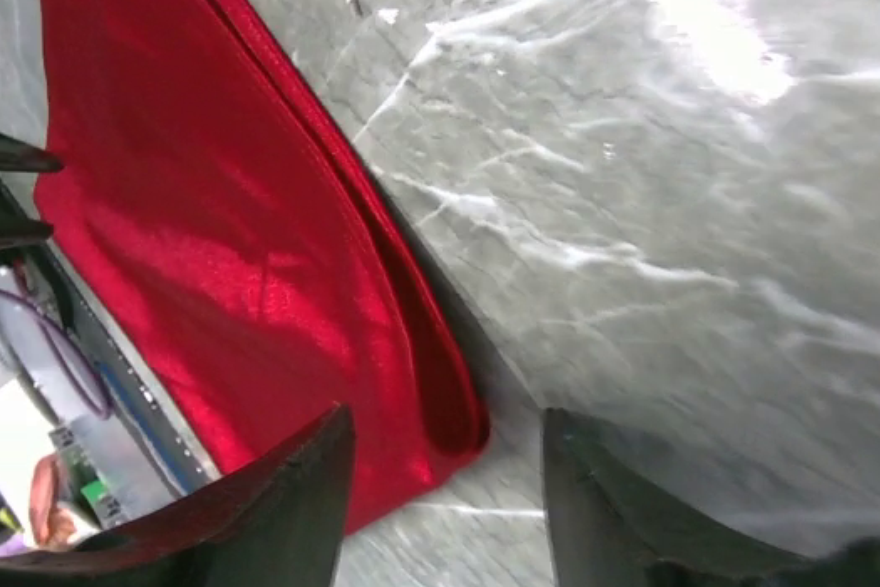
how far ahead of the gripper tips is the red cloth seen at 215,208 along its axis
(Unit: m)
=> 0.095 m
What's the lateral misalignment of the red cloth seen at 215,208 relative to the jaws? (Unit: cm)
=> left 8.1 cm
